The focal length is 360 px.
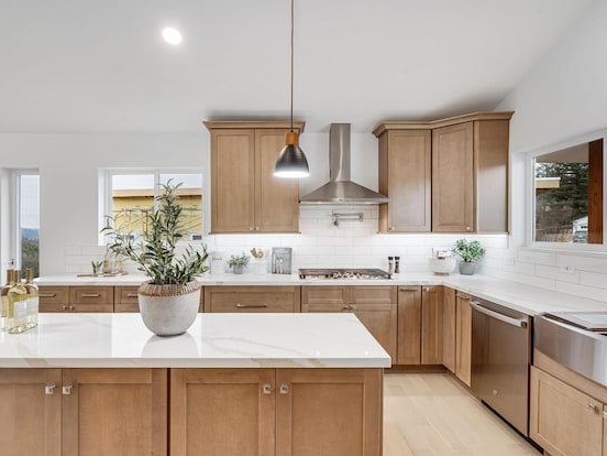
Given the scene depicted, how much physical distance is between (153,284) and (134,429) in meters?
0.57

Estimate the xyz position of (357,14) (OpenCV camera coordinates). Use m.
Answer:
(0.40, -1.58, 2.68)

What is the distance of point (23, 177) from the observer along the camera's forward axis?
4.08 metres

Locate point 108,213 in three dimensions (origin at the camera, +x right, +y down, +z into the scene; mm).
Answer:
(-2256, -173, 4173)

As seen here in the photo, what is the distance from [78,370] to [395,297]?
2.73m

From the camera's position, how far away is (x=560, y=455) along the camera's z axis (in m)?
2.08

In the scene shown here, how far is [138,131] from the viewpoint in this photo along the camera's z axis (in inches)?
156

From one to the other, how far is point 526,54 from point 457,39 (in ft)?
2.15

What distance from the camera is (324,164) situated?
4.14 m

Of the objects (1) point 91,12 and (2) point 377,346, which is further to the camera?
(1) point 91,12

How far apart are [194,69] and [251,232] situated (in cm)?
161

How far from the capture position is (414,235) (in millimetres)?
4101

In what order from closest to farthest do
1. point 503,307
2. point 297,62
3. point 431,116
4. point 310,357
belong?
1. point 310,357
2. point 503,307
3. point 297,62
4. point 431,116

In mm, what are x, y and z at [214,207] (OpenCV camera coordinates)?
(-909, -210, 3714)

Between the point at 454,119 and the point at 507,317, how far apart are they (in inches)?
79.5

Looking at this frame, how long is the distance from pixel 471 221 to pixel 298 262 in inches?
72.7

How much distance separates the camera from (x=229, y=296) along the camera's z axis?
346 centimetres

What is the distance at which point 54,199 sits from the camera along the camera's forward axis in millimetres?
3995

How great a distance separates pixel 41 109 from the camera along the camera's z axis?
11.7 feet

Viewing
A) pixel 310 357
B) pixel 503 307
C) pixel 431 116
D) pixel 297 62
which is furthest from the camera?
pixel 431 116

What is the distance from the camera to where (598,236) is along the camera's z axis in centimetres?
265

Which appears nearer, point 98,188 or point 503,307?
point 503,307

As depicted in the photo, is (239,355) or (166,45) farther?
(166,45)
